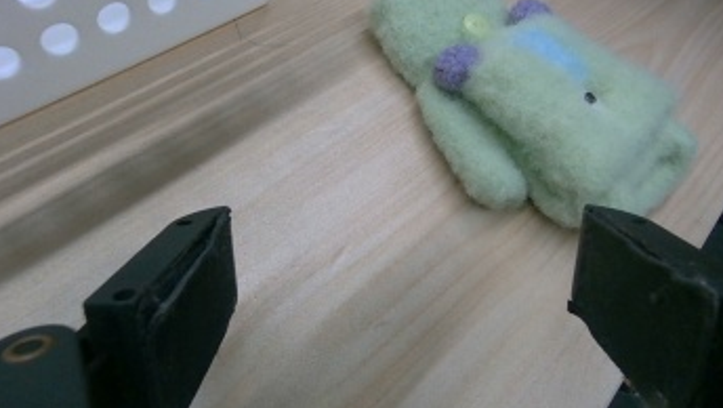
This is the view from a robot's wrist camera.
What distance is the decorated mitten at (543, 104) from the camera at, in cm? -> 13.3 centimetres
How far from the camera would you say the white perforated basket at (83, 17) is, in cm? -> 11.7 centimetres
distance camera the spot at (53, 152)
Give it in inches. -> 5.0 inches
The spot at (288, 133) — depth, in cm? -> 14.4 centimetres
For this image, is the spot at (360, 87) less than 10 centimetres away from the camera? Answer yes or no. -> no
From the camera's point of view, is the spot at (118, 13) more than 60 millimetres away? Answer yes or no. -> yes
